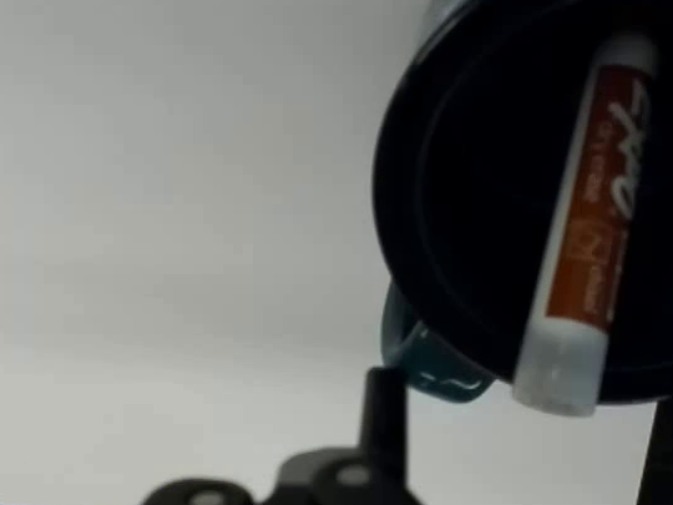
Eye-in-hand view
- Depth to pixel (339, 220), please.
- About 29.6 cm.
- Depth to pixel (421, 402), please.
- About 32.7 cm.
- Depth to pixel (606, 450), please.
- About 32.8 cm.
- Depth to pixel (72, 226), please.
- About 30.8 cm.
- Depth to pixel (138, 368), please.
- About 33.2 cm.
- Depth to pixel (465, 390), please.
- About 23.0 cm.
